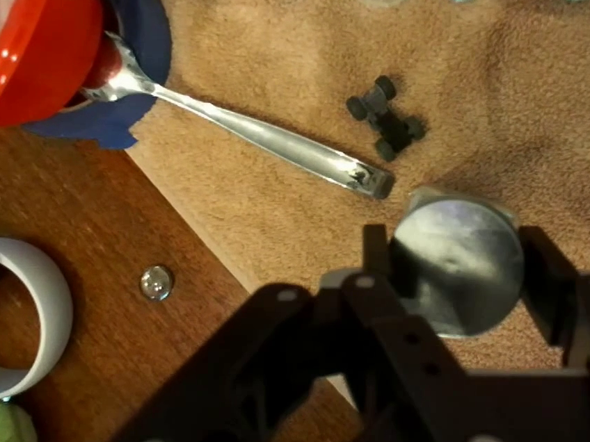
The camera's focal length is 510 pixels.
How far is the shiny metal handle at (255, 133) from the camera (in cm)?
28.0
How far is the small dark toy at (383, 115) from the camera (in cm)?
27.0
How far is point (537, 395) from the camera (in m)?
0.091
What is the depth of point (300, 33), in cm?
28.3
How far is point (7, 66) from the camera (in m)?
0.200
